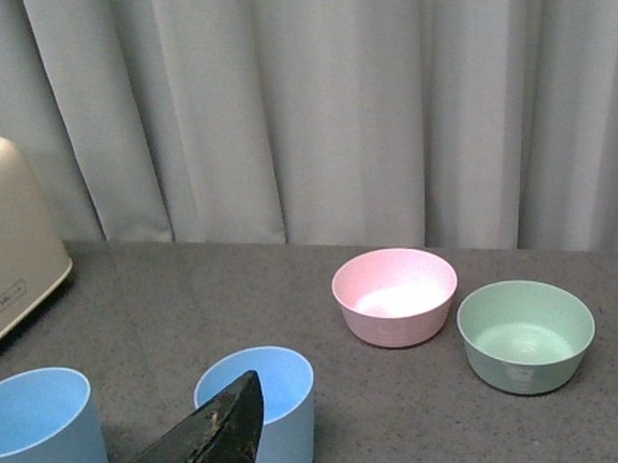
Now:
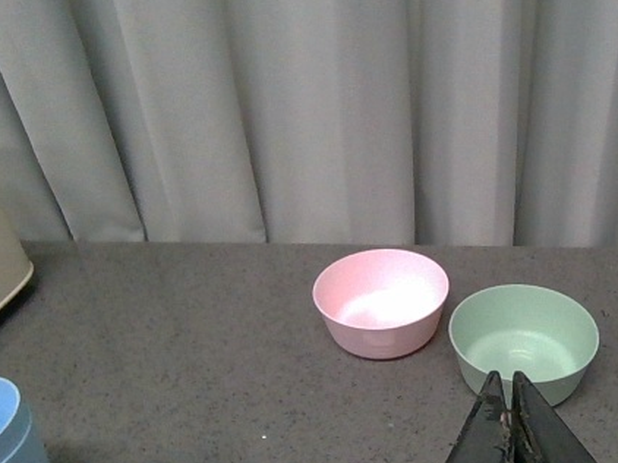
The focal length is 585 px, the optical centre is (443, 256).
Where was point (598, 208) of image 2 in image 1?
[597, 214]
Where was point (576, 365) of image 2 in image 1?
[572, 351]
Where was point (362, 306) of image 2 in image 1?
[377, 299]
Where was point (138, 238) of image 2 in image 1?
[166, 238]
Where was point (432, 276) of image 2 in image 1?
[442, 273]
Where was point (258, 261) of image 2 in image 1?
[279, 260]
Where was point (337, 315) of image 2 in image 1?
[354, 306]
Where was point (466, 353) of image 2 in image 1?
[473, 340]
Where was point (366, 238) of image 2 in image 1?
[380, 240]
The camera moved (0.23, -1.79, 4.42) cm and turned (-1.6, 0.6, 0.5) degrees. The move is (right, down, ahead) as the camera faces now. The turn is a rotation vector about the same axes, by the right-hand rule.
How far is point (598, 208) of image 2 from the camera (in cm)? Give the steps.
Match in image 1: (597, 214)
Lens distortion: small
With the camera's turn undone = (597, 214) rotated by (1.6, -0.6, -0.5) degrees = (590, 196)
Parallax in y = 196 - 208 = -12 px
Pixels from centre = 196 - 256 = -60 px
Depth = (focal length × move down - pixels from centre × move ahead) / parallax = (585 × (-1.79) - (-60) × 4.42) / (-12) = (-1047.15 - (-265.2)) / (-12) = -781.95 / (-12) = 65.2 cm
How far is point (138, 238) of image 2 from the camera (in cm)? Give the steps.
Match in image 1: (166, 238)
Lens distortion: small
With the camera's turn undone = (166, 238) rotated by (1.6, -0.6, -0.5) degrees = (158, 224)
Parallax in x = 158 - 138 = 20 px
Pixels from centre = 158 - 443 = -285 px
Depth = (focal length × move right - pixels from centre × move ahead) / parallax = (585 × 0.23 - (-285) × 4.42) / 20 = (134.55 - (-1259.7)) / 20 = 1394.25 / 20 = 69.7 cm
